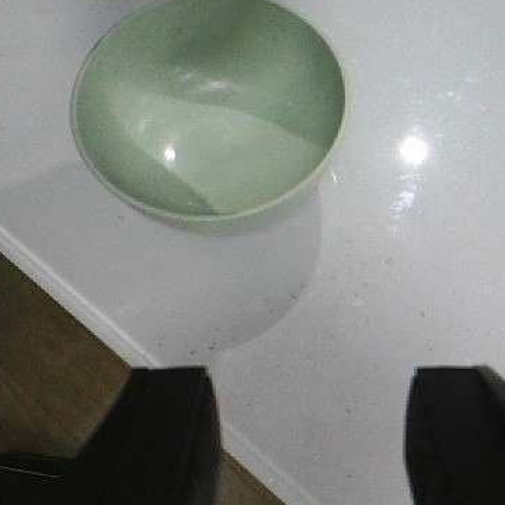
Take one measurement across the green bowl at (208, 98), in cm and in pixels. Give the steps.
Real span ~ 12.9 cm
Edges: (72, 108), (342, 108)
Span in pixels = 342 - 72 = 270 px
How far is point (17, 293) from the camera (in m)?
1.196
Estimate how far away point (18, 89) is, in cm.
41.0
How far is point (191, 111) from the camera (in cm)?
39.4
